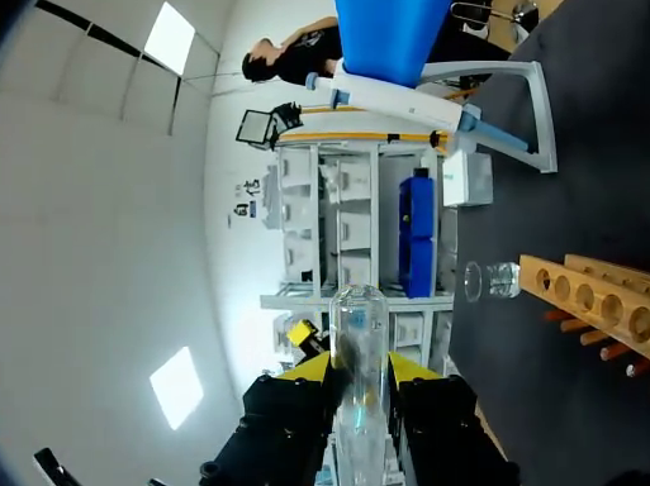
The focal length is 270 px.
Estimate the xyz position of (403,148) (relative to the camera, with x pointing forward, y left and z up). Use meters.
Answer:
(2.080, -0.637, 0.802)

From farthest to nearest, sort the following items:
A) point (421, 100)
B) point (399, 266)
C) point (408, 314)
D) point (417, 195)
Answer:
point (399, 266) → point (408, 314) → point (417, 195) → point (421, 100)

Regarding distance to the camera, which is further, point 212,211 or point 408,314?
point 212,211

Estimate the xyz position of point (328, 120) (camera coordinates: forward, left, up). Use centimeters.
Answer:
(225.3, -0.8, 110.8)

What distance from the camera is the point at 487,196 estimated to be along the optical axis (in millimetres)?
436

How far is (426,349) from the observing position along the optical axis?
189.2 centimetres

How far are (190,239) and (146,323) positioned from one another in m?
0.93

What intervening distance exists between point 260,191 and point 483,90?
7.347 feet

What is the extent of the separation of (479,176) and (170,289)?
2.34 m

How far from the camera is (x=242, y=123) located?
1621mm

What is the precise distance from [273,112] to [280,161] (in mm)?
395

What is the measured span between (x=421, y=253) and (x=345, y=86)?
5.472 feet

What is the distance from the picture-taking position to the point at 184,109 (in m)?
2.03

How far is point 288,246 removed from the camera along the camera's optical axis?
2002mm

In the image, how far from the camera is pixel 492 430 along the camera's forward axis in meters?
0.34

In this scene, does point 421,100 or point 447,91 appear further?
point 447,91

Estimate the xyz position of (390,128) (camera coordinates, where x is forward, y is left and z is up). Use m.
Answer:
(2.174, -0.555, 1.028)

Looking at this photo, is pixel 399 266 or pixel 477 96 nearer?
pixel 477 96

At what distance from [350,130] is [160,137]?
1.66 meters

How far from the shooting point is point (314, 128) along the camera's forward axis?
227.7cm

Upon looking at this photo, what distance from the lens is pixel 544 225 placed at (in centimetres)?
27.4

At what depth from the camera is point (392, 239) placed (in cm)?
234.4

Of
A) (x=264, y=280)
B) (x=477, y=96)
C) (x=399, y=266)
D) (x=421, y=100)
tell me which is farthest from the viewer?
(x=264, y=280)
